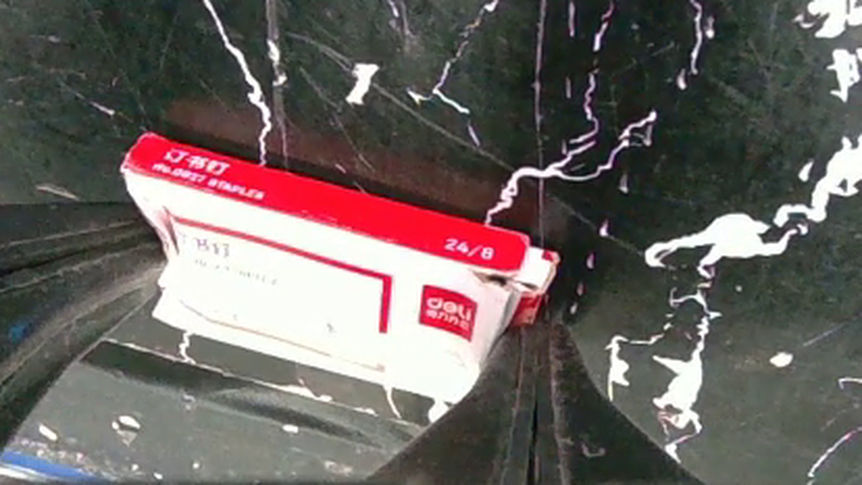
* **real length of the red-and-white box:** 63 millimetres
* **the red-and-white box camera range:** 140 millimetres
